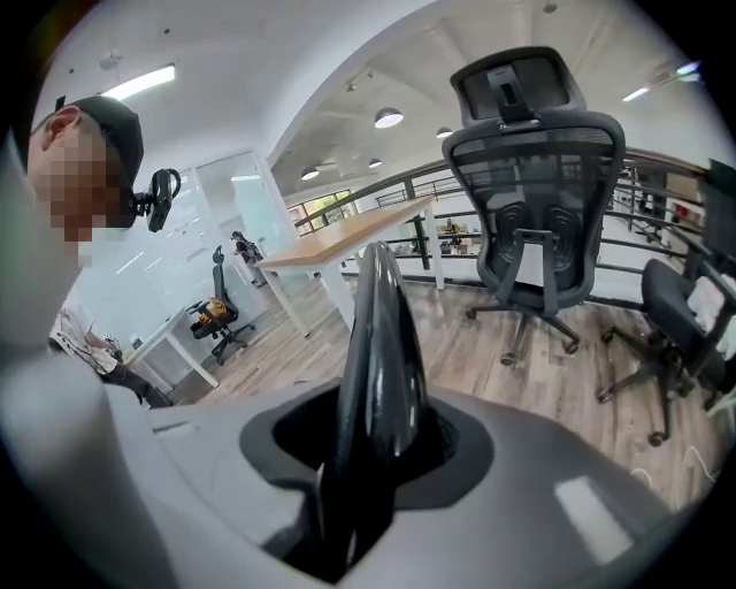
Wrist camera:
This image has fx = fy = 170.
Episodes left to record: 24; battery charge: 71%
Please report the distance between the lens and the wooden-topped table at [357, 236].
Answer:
2.0 feet
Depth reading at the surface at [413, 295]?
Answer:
5.0 feet
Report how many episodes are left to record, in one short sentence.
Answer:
There are 24 episodes left to record.
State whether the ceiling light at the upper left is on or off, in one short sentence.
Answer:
The ceiling light at the upper left is on.
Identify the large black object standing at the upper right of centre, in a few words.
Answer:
A mesh-backed office chair
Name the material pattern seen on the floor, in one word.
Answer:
Woodgrain
